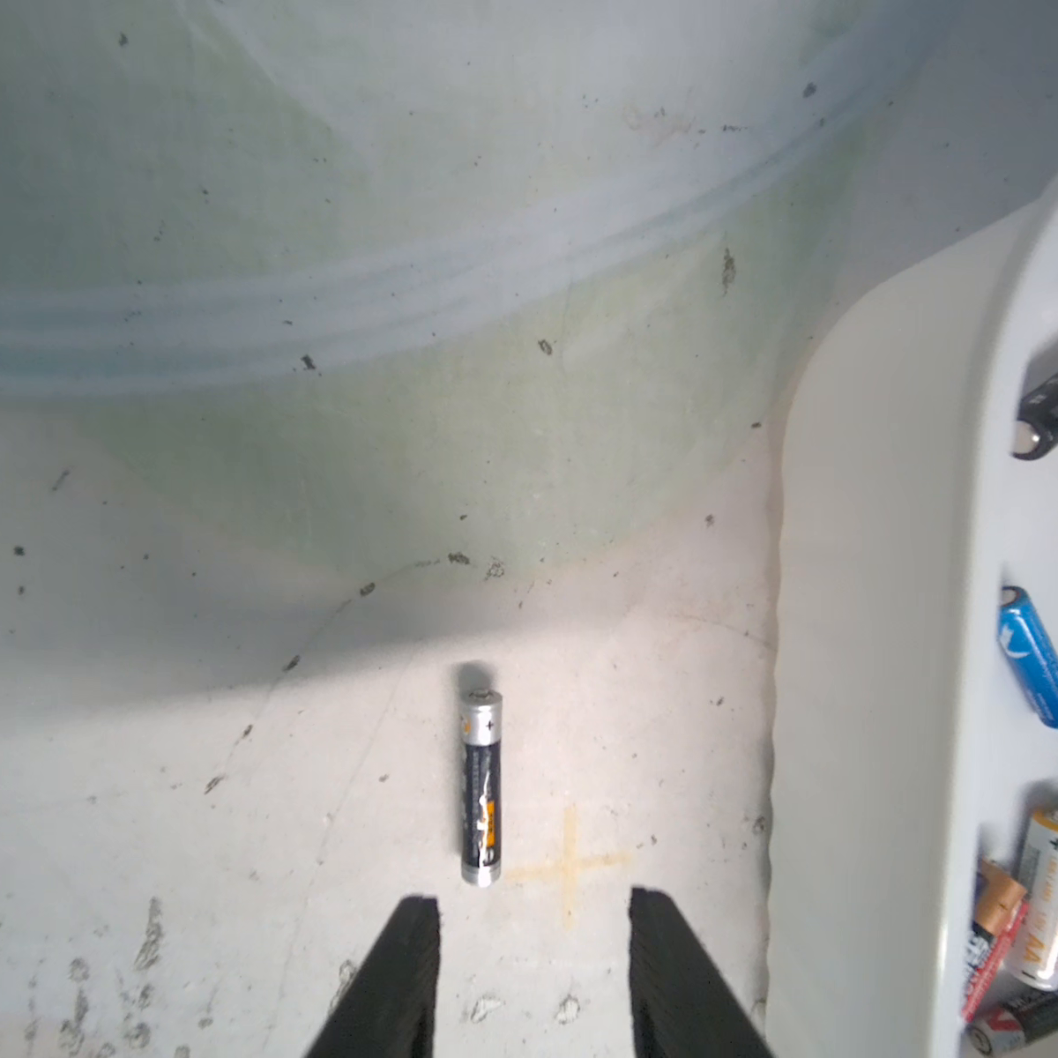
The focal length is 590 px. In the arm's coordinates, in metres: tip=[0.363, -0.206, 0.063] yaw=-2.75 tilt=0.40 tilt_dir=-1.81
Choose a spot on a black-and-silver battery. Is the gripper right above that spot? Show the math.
Black-and-silver battery: pixel (478, 711)
Where the gripper would land: (493, 766)
Error right in the image ≈ -0.002 m
Error up in the image ≈ 0.013 m
Image right, in the arm's axes = (cos(yaw), sin(yaw)) = (cos(-2.75), sin(-2.75)) = (-0.924, -0.382)
Image up, in the arm's axes = (-sin(yaw), cos(yaw)) = (0.382, -0.924)
Move = error right · image right + error up · image up = -0.002 · (-0.924, -0.382) + 0.013 · (0.382, -0.924) = (0.007, -0.011) m
New position = tip + move = (0.363, -0.206) + (0.007, -0.011) = (0.370, -0.217) m
Length of the move = √(0.007² + (-0.011)²) = 0.013 m
Lined up (within 0.02 m)? 0.013 < 0.02, so yes
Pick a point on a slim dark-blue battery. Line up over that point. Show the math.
Slim dark-blue battery: pixel (1024, 641)
Where the gripper would land: (493, 766)
Error right in the image ≈ 0.145 m
Error up in the image ≈ 0.019 m
Image right, in the arm's axes = (cos(yaw), sin(yaw)) = (cos(-2.75), sin(-2.75)) = (-0.924, -0.382)
Image up, in the arm's axes = (-sin(yaw), cos(yaw)) = (0.382, -0.924)
Move = error right · image right + error up · image up = 0.145 · (-0.924, -0.382) + 0.019 · (0.382, -0.924) = (-0.127, -0.073) m
New position = tip + move = (0.363, -0.206) + (-0.127, -0.073) = (0.236, -0.279) m
Length of the move = √((-0.127)² + (-0.073)²) = 0.146 m
Lined up before moving (within 0.02 m)? 0.146 ≥ 0.02, so no
